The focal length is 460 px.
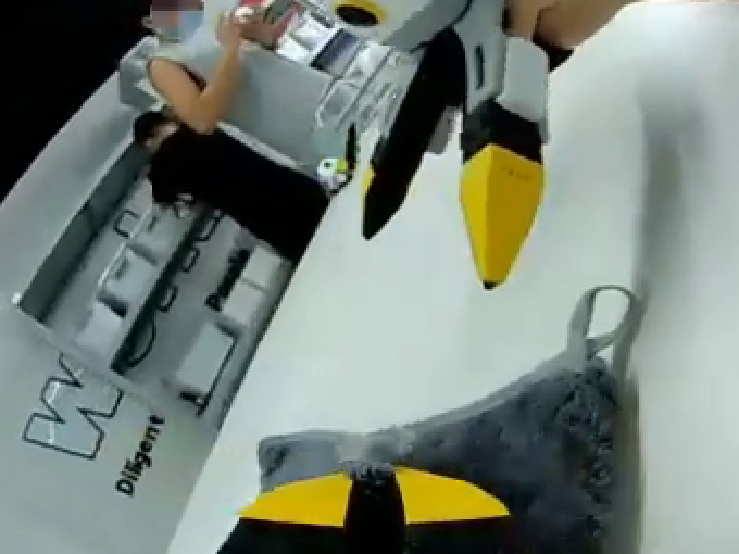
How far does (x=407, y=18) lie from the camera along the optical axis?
0.197m

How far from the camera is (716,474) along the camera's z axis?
101 millimetres

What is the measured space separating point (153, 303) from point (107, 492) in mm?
1190

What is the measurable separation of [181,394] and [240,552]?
2501mm

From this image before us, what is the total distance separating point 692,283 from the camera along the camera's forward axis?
14.7 centimetres

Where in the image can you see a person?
[188, 77]

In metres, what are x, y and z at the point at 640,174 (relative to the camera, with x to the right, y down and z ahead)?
(0.140, -0.052, 0.205)

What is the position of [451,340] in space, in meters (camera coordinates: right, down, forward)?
(0.055, 0.042, 0.305)

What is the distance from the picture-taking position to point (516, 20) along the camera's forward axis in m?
0.185

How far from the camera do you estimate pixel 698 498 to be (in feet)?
0.337

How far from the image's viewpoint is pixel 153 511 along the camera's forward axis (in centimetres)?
219.5

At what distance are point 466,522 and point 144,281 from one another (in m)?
2.432

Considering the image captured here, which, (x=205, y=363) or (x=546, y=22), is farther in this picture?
(x=205, y=363)

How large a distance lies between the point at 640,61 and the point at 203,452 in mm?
2776

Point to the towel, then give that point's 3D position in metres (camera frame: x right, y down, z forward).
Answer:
[535, 446], at (0.064, 0.065, 0.160)

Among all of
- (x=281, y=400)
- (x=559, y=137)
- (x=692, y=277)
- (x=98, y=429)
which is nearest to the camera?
(x=692, y=277)

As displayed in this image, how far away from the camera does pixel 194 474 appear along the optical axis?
7.868 feet

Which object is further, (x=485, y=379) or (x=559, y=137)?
(x=559, y=137)

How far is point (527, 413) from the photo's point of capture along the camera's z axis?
0.172 meters
